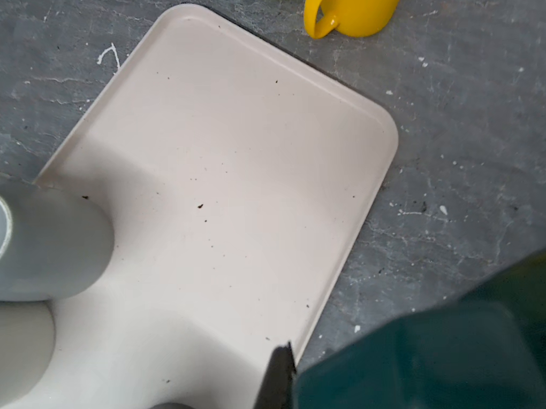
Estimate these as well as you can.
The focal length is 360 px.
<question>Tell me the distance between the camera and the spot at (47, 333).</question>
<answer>31.8 cm</answer>
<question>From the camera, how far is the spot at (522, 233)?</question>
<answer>32.9 cm</answer>
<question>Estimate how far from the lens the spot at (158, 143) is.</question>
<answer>35.1 cm</answer>
